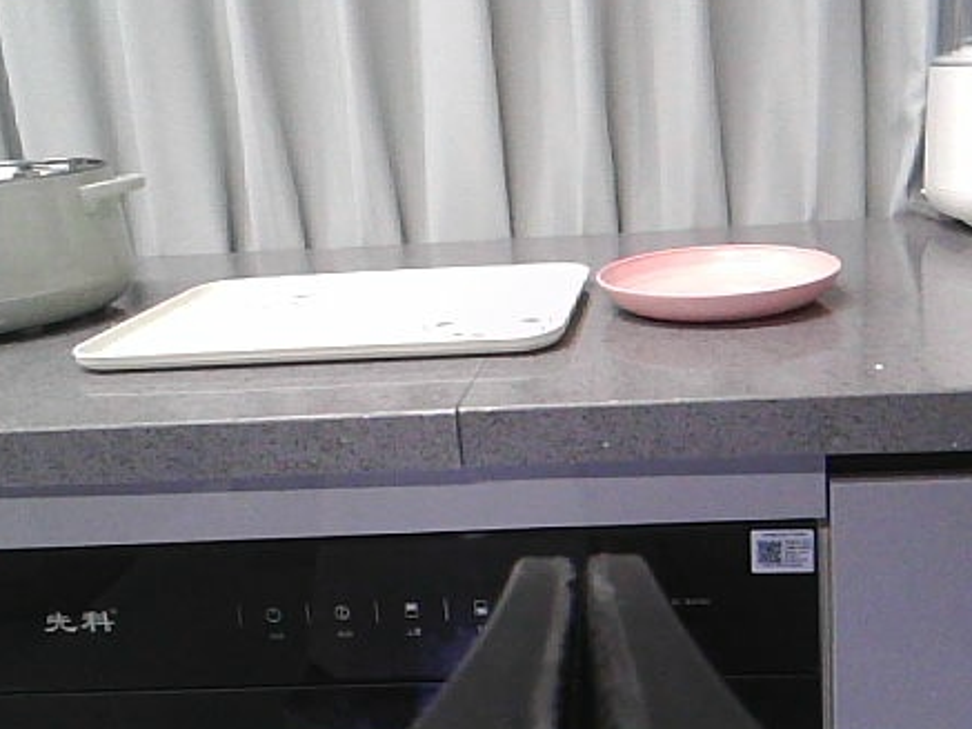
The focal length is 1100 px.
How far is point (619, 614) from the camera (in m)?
0.101
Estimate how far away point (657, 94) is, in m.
1.267
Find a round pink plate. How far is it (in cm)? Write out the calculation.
Location: (768, 270)
Edges: (599, 283), (830, 283)
Size in the image = 830 - 599 = 231 px
Physical size ≈ 19.6 cm
Depth = focal length * physical size / size in the image = 1100 * 19.6 / 231 = 93.3 cm
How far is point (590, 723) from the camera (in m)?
0.105
